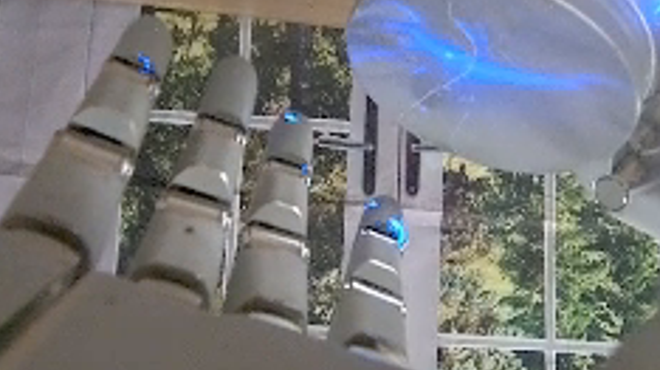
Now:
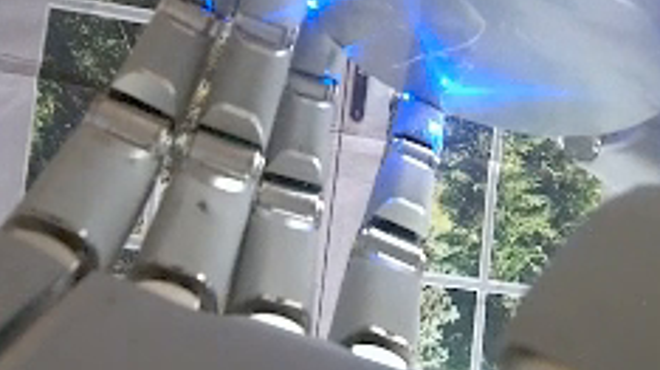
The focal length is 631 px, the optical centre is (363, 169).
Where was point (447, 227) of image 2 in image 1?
[509, 289]
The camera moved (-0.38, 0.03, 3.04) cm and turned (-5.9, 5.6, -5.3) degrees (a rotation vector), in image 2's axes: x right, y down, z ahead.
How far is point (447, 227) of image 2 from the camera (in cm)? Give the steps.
In image 1: (509, 289)
Lens distortion: small, but non-square pixels can throw off triangulation
Estimated depth ≈ 63.6 cm
